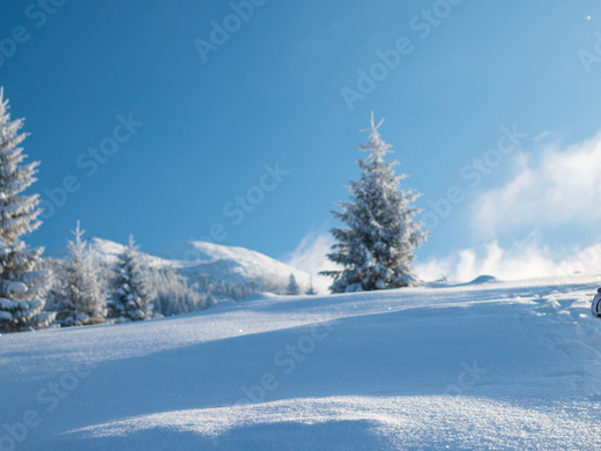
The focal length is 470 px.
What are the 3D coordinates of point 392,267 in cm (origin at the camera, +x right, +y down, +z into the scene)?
(426, 193, 2103)

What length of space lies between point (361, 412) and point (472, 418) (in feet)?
2.77

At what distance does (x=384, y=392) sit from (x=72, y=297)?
2694cm

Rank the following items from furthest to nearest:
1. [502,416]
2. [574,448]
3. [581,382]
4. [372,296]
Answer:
[372,296], [581,382], [502,416], [574,448]

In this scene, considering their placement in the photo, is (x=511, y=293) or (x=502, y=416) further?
(x=511, y=293)

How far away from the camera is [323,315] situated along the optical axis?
852cm

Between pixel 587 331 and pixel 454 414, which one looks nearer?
pixel 454 414

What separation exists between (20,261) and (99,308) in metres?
10.0

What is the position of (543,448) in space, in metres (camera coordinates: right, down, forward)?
(1.59, 1.45, 2.95)

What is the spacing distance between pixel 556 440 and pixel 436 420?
81 cm

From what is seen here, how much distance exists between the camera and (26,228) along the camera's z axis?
1877 cm

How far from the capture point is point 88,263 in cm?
2830

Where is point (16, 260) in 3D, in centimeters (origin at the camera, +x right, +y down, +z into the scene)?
(-1056, 133, 1825)

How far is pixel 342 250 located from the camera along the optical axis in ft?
70.7

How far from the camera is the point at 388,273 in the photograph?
811 inches

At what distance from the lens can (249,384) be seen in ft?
16.4

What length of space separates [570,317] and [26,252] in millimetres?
18746

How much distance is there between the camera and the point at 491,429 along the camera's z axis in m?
3.23

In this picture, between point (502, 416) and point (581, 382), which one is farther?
point (581, 382)

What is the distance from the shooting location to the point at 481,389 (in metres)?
4.28

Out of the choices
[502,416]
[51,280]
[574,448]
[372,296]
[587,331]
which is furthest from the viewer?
[51,280]

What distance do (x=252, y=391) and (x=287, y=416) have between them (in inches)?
48.7

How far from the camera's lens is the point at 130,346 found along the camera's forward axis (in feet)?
22.5
